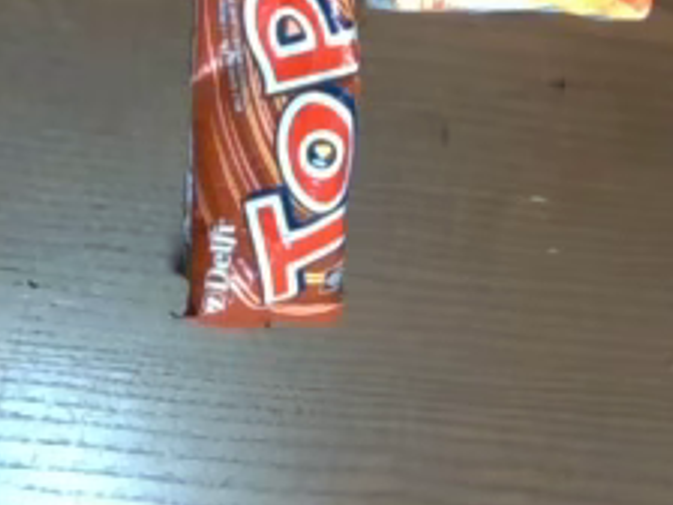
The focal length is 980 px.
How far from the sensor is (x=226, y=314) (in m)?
0.269

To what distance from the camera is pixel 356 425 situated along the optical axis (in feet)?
1.026

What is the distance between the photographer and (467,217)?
29.8cm

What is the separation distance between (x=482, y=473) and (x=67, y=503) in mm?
132

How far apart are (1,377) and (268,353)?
0.078m

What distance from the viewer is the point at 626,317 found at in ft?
1.061

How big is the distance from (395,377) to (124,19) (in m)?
0.137

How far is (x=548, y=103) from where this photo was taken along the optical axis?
29.1 cm

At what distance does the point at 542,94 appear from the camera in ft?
0.950

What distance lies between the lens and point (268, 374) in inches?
11.79

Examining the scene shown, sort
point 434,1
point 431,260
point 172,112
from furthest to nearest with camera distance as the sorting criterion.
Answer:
point 431,260 > point 172,112 > point 434,1

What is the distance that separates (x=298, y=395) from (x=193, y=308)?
5.3 cm

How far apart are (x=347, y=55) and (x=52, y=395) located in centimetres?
13.1

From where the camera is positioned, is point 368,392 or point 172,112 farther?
point 368,392

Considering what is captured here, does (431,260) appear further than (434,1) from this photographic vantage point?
Yes

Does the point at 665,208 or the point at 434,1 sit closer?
the point at 434,1

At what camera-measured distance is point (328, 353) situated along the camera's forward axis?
302 mm

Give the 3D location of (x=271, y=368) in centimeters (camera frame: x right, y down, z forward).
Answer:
(-2.0, 3.4, 29.9)

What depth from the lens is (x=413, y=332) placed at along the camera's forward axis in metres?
0.306

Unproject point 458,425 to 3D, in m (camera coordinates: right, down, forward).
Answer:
(0.038, 0.054, 0.322)

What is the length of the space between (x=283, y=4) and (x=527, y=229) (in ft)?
0.363

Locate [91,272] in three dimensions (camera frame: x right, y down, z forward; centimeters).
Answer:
(-6.9, 0.5, 27.5)

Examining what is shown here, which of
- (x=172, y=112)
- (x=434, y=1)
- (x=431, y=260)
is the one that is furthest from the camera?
(x=431, y=260)
